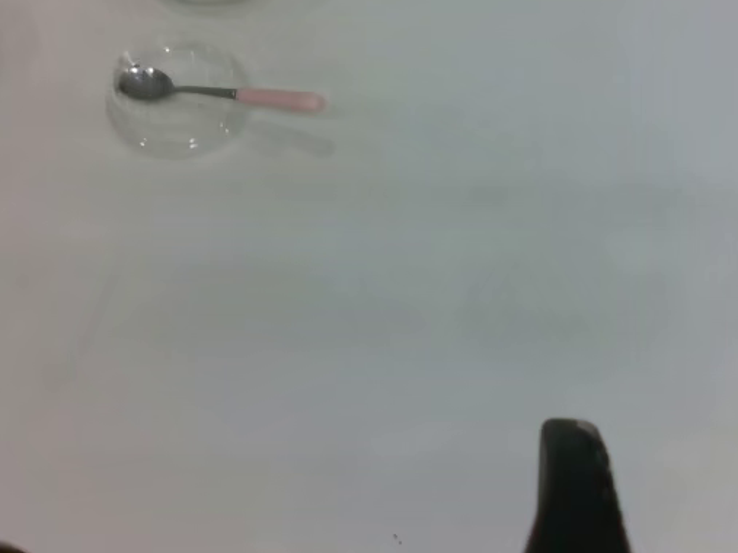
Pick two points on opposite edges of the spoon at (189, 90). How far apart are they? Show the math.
True size ≈ 12.9 cm
Endpoints: (117, 78), (316, 111)
Size in pixels = √((316 − 117)² + (111 − 78)²) = 202 px
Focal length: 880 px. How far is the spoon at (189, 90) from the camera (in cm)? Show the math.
Distance from the camera = focal length × true size / size in pixels = 880 × 12.9 / 202 = 56.2 cm
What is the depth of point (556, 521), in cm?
9.6
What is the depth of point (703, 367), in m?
0.485
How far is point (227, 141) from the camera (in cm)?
55.0
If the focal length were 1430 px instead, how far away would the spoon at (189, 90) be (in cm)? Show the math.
Distance from the camera = focal length × true size / size in pixels = 1430 × 12.9 / 202 = 91.3 cm
